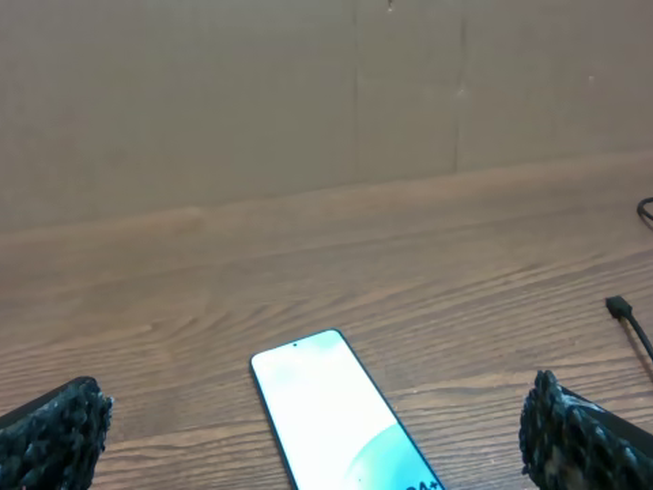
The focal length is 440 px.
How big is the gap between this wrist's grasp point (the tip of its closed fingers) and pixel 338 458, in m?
0.188

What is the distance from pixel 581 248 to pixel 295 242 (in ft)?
0.984

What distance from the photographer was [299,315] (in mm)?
391

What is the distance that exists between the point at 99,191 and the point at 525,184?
0.571m

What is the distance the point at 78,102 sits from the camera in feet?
1.741

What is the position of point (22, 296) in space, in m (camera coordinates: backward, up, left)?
(-0.445, -0.052, 0.312)

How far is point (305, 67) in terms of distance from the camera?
55.9cm

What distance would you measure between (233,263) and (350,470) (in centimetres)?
27.1

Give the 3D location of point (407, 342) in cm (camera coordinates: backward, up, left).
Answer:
(-35.1, -7.7, -6.4)

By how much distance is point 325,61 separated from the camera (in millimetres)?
560

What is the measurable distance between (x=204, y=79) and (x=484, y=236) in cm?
38.3

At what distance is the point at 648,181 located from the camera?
1.899 ft

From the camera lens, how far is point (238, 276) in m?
0.451

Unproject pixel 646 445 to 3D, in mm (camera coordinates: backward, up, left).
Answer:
(-66, -30, -48)

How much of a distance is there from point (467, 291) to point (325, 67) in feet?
1.111

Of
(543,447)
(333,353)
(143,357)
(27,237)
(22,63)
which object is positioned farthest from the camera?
(27,237)

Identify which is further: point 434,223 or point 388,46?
point 388,46

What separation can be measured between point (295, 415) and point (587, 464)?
0.763 ft

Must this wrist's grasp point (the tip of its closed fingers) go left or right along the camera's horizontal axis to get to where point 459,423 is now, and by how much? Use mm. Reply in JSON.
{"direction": "right", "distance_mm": 87}

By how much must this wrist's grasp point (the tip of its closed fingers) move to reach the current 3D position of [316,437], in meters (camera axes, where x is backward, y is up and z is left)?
(-0.177, -0.085, 0.004)

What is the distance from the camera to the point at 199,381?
32.9 centimetres

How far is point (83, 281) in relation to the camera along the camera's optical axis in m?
0.463

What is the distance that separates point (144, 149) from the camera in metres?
0.569

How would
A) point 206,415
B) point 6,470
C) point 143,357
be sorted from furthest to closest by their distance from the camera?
point 143,357 > point 206,415 > point 6,470

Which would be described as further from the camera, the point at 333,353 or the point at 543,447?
the point at 333,353

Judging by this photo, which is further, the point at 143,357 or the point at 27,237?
the point at 27,237

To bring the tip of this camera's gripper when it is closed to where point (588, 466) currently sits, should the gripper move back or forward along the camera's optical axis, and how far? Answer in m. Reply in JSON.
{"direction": "back", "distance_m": 0.019}
